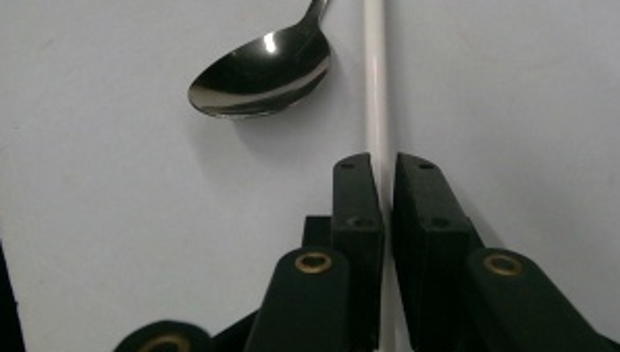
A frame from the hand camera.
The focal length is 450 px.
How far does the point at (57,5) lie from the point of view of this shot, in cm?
approximately 17.5 centimetres
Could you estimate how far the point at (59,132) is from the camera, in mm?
approximately 150 millimetres
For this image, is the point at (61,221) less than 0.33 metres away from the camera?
yes
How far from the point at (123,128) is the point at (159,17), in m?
approximately 0.045 metres
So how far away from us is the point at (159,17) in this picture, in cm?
approximately 16.2 centimetres
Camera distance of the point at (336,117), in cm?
approximately 13.3 centimetres
